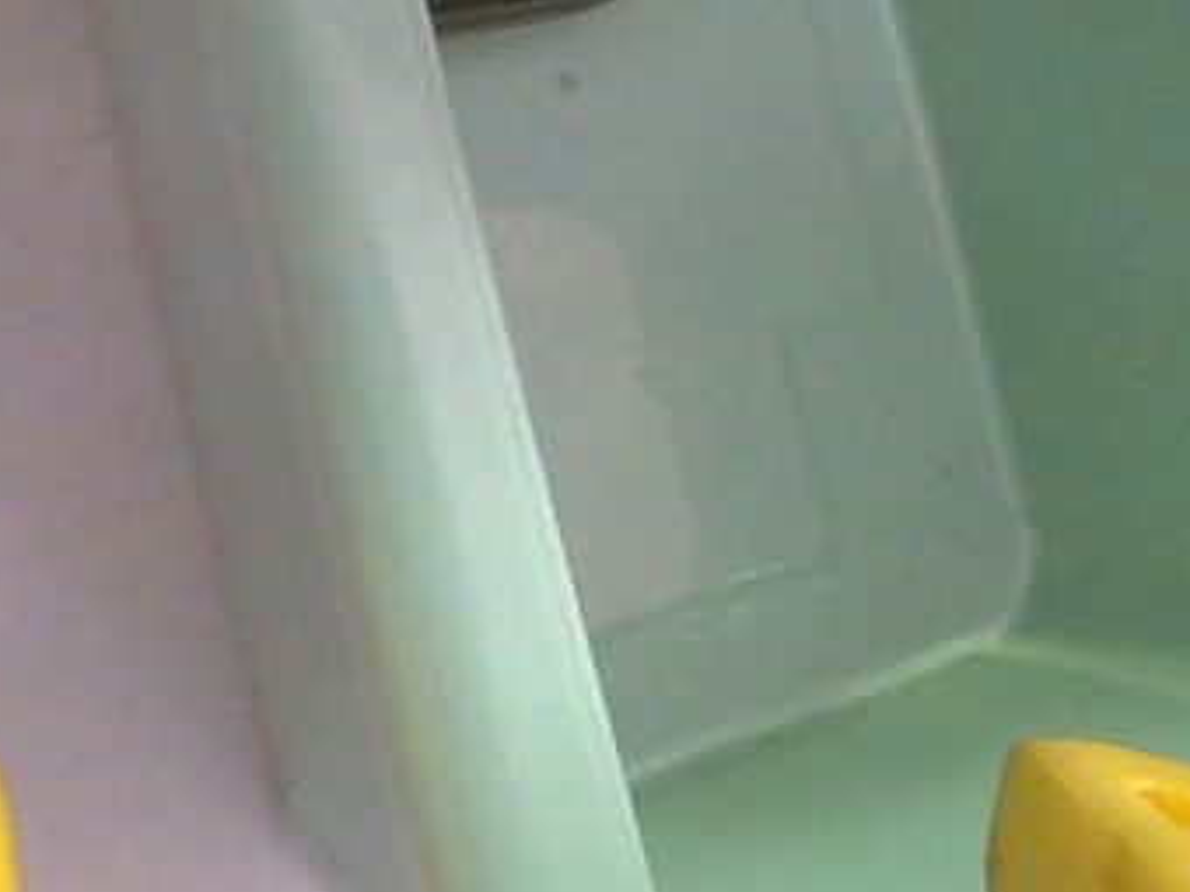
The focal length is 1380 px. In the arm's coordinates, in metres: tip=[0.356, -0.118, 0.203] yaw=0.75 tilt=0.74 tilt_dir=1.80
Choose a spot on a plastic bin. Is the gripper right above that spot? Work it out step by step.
Plastic bin: pixel (267, 236)
Where the gripper would land: (500, 813)
Offset right in the picture: about -0.017 m
Offset up in the picture: about 0.039 m
Picture right, in the arm's axes = (cos(yaw), sin(yaw)) = (cos(0.75), sin(0.75)) = (0.732, 0.682)
Picture up, in the arm's axes = (-sin(yaw), cos(yaw)) = (-0.682, 0.732)
Move = offset right * picture right + offset up * picture up = -0.017 * (0.732, 0.682) + 0.039 * (-0.682, 0.732) = (-0.039, 0.017) m
Goal = tip + move = (0.356, -0.118) + (-0.039, 0.017) = (0.317, -0.101) m
Distance to move = sqrt((-0.039)^2 + 0.017^2) = 0.043 m
Lined up (within 0.02 m)? 0.043 >= 0.02, so no
